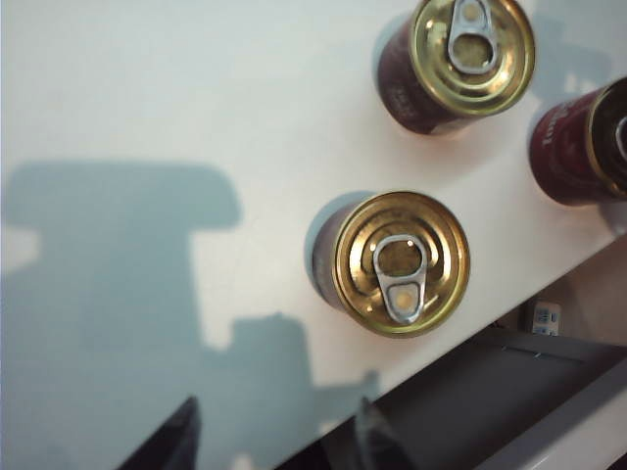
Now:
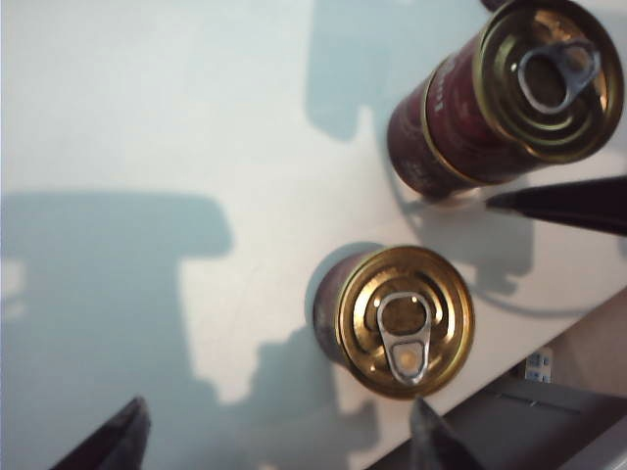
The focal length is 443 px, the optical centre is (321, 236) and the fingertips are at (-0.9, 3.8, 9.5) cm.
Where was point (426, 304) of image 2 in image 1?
[422, 246]
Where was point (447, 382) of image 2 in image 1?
[442, 320]
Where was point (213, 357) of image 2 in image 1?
[217, 305]
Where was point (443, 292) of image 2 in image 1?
[438, 234]
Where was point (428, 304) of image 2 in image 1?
[424, 246]
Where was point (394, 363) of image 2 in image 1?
[390, 304]
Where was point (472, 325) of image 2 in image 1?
[467, 266]
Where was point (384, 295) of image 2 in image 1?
[380, 239]
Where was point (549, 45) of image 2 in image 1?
out of view
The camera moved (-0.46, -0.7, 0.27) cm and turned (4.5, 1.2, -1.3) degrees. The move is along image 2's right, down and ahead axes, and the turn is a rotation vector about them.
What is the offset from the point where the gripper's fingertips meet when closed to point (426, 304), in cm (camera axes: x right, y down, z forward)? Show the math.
In image 1: (422, 246)
Lens distortion: small
Without the rotation = (422, 246) rotated by (-4.5, -1.2, 1.3) degrees = (412, 283)
Shift in y = 283 - 304 = -21 px
Pixels from centre = 283 - 236 = 47 px
Depth = (focal length · move down - pixels from centre · move ahead) / shift = (443 · (-0.7) - 47 · 0.27) / (-21) = (-310.1 - 12.69) / (-21) = -322.79 / (-21) = 15.4 cm
Right of the camera = (x - centre x) · depth / focal length = (426 - 321) · 15.4 / 443 = 3.7 cm
Down from the camera = (y - centre y) · depth / focal length = (304 - 236) · 15.4 / 443 = 2.4 cm
From the fingertips = (right, down, depth) - fingertips = (3.7, 2.4, 15.4) - (-0.9, 3.8, 9.5) = (4.6, -1.4, 5.9) cm
If I closed now, would that point be between the fingertips? no
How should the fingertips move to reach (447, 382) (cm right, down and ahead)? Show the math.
In image 1: (442, 320)
Lens distortion: small
Without the rotation = (442, 320) rotated by (-4.5, -1.2, 1.3) degrees = (432, 359)
Shift in y = 359 - 382 = -23 px
Pixels from centre = 359 - 236 = 123 px
Depth = (focal length · move down - pixels from centre · move ahead) / shift = (443 · (-0.7) - 123 · 0.27) / (-23) = (-310.1 - 33.21) / (-23) = -343.31 / (-23) = 14.9 cm
Right of the camera = (x - centre x) · depth / focal length = (447 - 321) · 14.9 / 443 = 4.2 cm
Down from the camera = (y - centre y) · depth / focal length = (382 - 236) · 14.9 / 443 = 4.9 cm
From the fingertips = (right, down, depth) - fingertips = (4.2, 4.9, 14.9) - (-0.9, 3.8, 9.5) = (5.1, 1.1, 5.4) cm
If I closed now, would that point be between the fingertips? no
